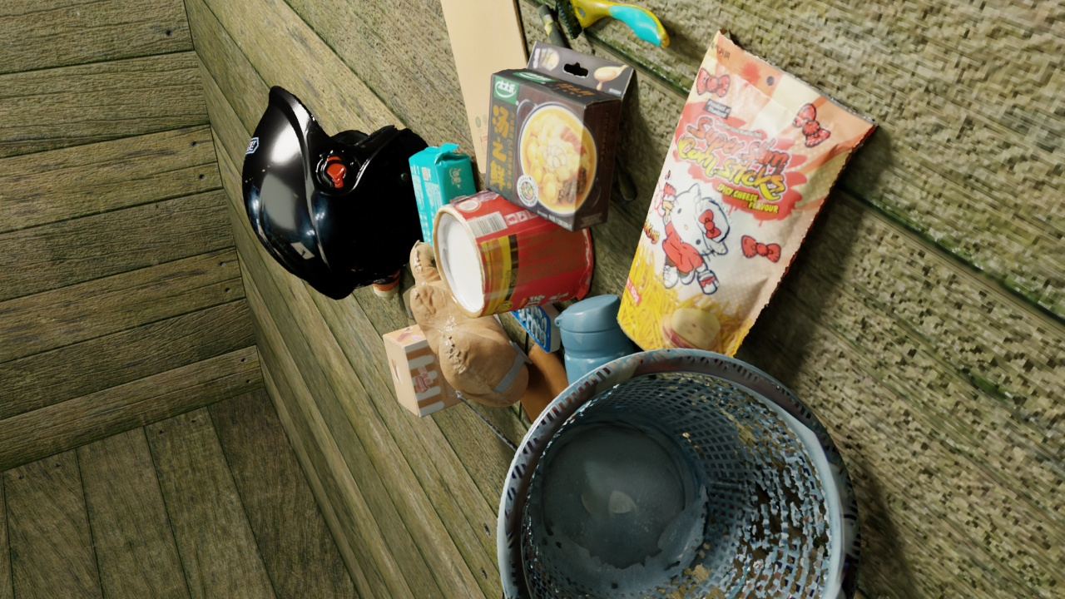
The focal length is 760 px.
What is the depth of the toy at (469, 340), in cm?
84.3
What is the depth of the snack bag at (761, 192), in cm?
50.1
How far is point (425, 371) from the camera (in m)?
0.91
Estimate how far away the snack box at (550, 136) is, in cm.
62.1
